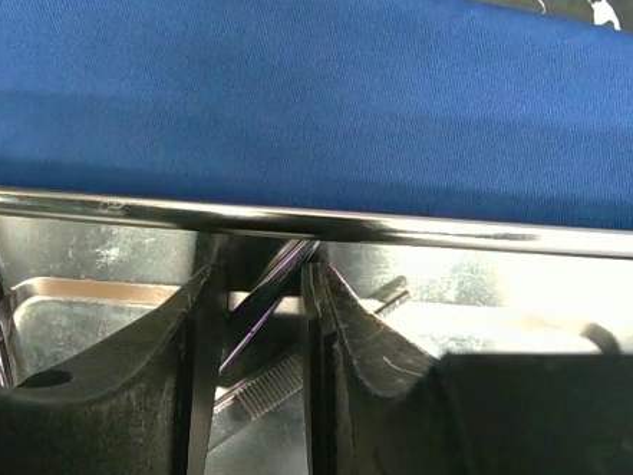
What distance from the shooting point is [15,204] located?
105 millimetres

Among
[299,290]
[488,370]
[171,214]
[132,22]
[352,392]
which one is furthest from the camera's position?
[299,290]

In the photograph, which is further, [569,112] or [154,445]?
[569,112]

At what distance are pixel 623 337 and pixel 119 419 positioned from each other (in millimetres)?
148

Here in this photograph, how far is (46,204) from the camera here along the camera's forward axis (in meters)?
0.106

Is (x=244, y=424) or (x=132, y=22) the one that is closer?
(x=132, y=22)

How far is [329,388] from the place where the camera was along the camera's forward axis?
3.06 inches

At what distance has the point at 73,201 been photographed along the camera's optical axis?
10.6cm

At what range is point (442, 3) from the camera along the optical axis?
136mm

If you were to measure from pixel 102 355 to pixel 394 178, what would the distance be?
3.43 inches

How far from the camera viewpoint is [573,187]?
14.7cm

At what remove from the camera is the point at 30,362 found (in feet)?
0.511

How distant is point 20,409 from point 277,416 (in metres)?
0.127

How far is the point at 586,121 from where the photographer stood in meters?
0.143

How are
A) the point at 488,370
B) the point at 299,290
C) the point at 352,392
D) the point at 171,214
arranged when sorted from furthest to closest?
the point at 299,290 > the point at 171,214 > the point at 352,392 > the point at 488,370

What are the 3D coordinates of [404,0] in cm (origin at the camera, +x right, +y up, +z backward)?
(2.1, 5.8, -13.6)

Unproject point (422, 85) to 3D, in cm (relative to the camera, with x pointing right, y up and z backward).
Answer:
(2.6, 3.8, -14.0)

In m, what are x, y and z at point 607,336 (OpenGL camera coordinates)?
(0.080, -0.027, -0.159)

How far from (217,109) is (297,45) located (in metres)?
0.026

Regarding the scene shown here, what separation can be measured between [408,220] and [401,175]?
31 mm

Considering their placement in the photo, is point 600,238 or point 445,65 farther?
point 445,65

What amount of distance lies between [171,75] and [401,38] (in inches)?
2.27

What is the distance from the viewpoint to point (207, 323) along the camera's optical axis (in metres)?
0.113
